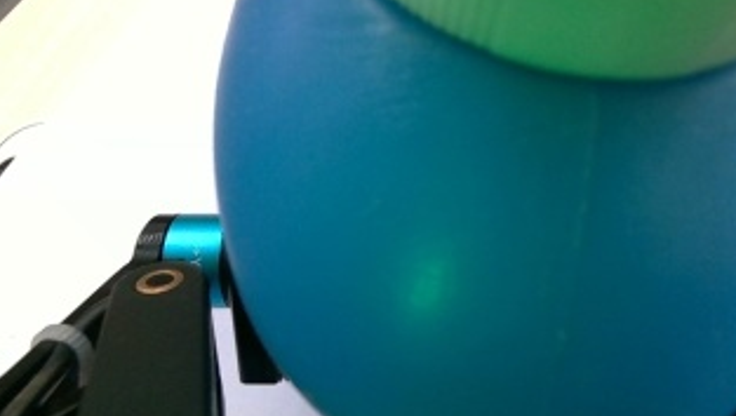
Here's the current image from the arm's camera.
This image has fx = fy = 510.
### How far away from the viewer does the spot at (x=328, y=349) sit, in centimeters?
Approx. 6.6 centimeters.

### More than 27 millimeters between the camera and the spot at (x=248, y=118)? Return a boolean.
True

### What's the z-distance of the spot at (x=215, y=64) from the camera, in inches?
Approx. 10.2 inches.

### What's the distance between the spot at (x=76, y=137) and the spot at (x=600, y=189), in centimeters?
Approx. 25.3 centimeters.

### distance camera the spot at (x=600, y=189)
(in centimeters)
Approx. 5.3 centimeters.

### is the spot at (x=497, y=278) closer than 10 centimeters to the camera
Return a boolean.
True

